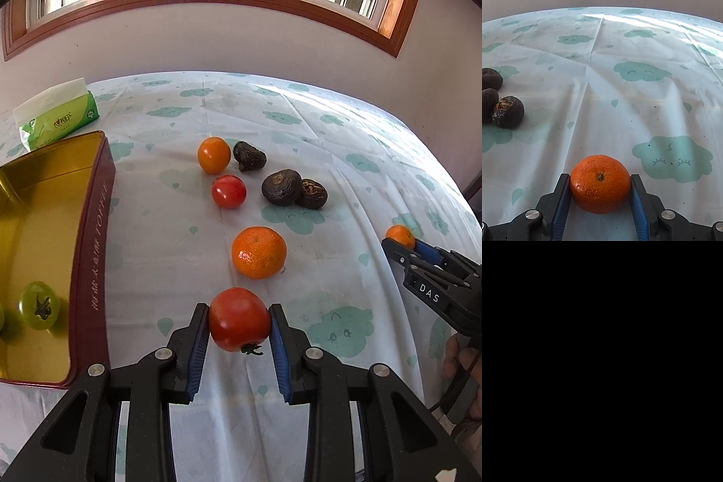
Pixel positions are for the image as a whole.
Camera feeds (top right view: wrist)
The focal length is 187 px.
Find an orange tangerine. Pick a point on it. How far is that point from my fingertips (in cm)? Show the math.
Where the fingertips would meet: at (600, 182), depth ≈ 12.9 cm
Orange tangerine: at (599, 183), depth ≈ 10.1 cm
Forward = object depth - fingertip depth = 10.1 - 12.9 = -2.8 cm
Right of the fingertips ≈ 0.0 cm
Down from the fingertips ≈ -0.7 cm
Distance = √(forward² + right² + down²) = √((-2.8)² + 0.0² + (-0.7)²) = 2.9 cm
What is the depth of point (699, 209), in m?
0.110
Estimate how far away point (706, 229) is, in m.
0.068
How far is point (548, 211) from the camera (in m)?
0.080
